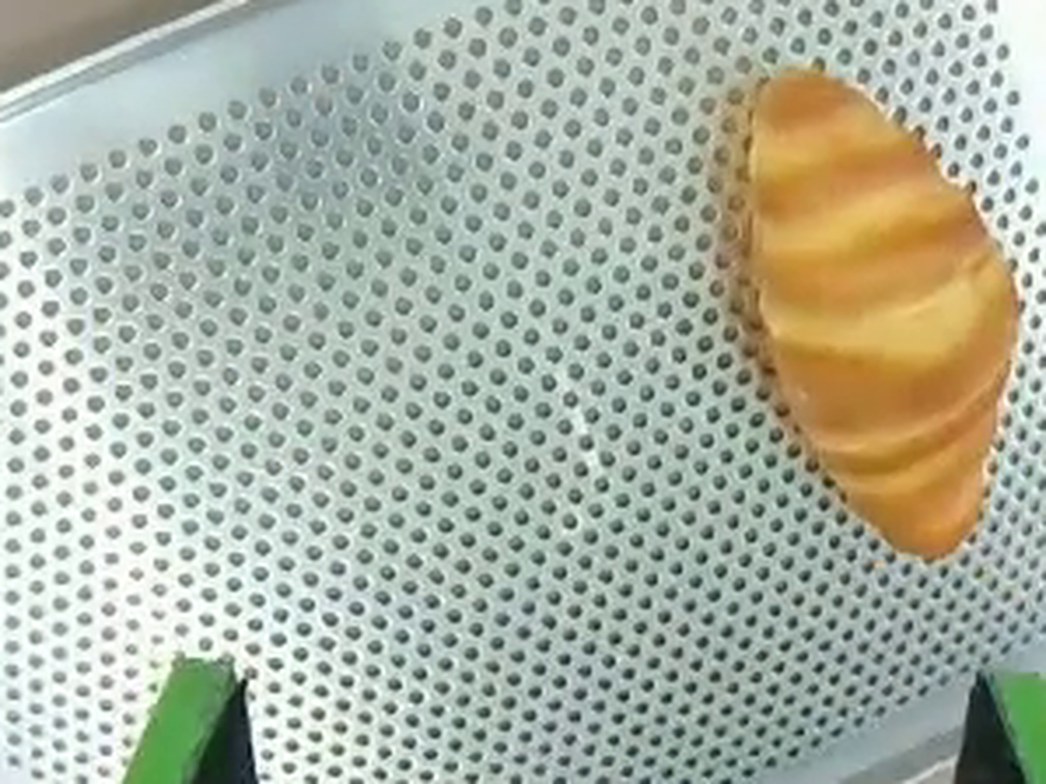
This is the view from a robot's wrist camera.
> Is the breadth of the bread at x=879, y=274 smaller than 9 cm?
Yes
